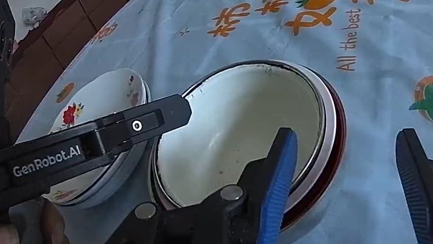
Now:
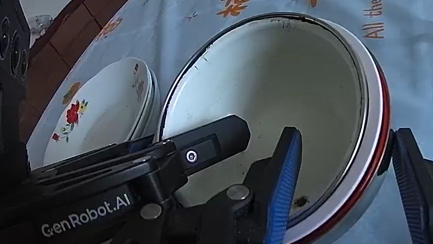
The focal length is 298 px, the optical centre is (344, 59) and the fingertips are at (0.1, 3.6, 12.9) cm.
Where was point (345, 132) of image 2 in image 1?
[306, 156]
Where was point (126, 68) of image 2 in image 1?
[122, 78]
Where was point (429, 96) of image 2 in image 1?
[387, 127]
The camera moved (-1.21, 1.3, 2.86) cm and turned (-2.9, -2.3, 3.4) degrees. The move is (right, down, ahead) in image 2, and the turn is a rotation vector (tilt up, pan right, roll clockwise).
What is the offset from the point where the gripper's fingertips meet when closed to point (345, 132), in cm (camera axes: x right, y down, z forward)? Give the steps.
In image 1: (306, 156)
Lens distortion: too large to triangulate
Depth: about 13.5 cm
Right of the camera = (x - centre x) * depth / focal length = (345 - 344) * 13.5 / 298 = 0.0 cm
Down from the camera = (y - centre y) * depth / focal length = (132 - 59) * 13.5 / 298 = 3.3 cm
From the fingertips = (right, down, depth) - fingertips = (0.0, 3.3, 13.5) - (0.1, 3.6, 12.9) = (-0.1, -0.3, 0.6) cm
Between the fingers? maybe
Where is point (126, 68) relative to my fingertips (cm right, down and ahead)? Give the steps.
In image 1: (122, 78)
Lens distortion: too large to triangulate
Depth: about 25.0 cm
Right of the camera: about -22.7 cm
Down from the camera: about 1.0 cm
From the fingertips = (right, down, depth) - fingertips = (-22.7, 1.0, 25.0) - (0.1, 3.6, 12.9) = (-22.8, -2.6, 12.1) cm
Between the fingers? no
